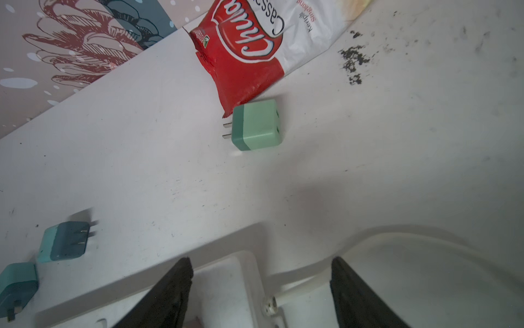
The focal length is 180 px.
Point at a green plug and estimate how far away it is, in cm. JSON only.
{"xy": [256, 125], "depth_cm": 17.5}
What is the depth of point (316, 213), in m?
0.16
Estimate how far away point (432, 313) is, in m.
0.12
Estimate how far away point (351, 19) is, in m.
0.19
